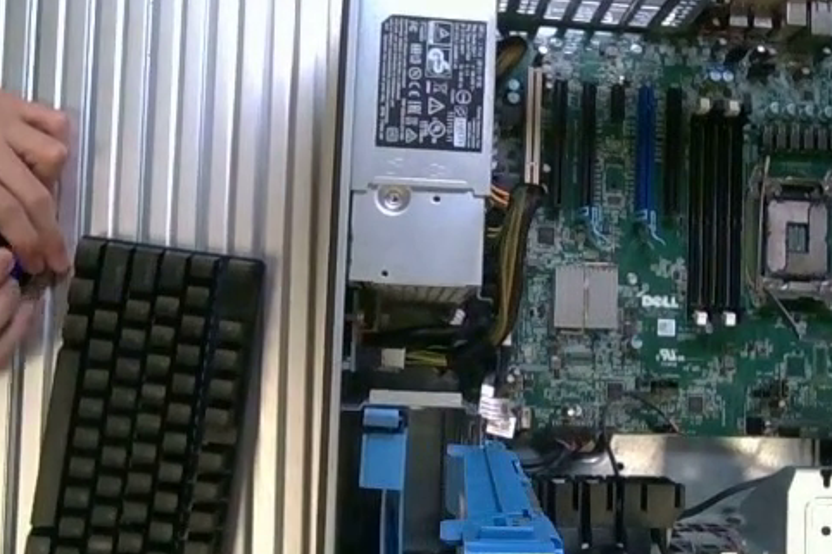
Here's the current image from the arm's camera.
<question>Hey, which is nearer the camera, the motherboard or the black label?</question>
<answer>The black label, I think.</answer>
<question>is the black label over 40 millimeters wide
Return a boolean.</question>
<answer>True</answer>
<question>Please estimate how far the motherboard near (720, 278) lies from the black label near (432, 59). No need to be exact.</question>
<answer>It's about 271 millimeters.</answer>
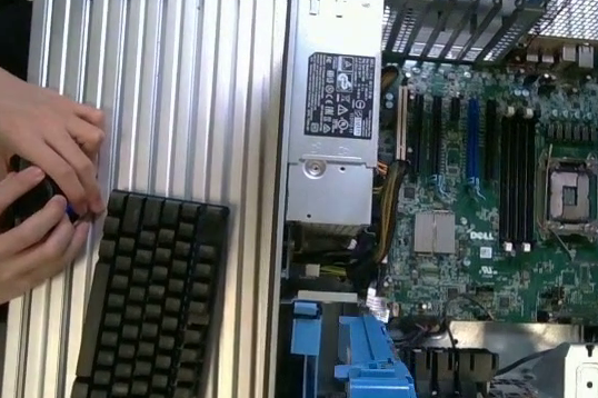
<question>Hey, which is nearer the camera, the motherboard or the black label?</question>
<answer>The black label, I think.</answer>
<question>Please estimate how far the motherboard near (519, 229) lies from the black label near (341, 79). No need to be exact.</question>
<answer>It's about 272 millimeters.</answer>
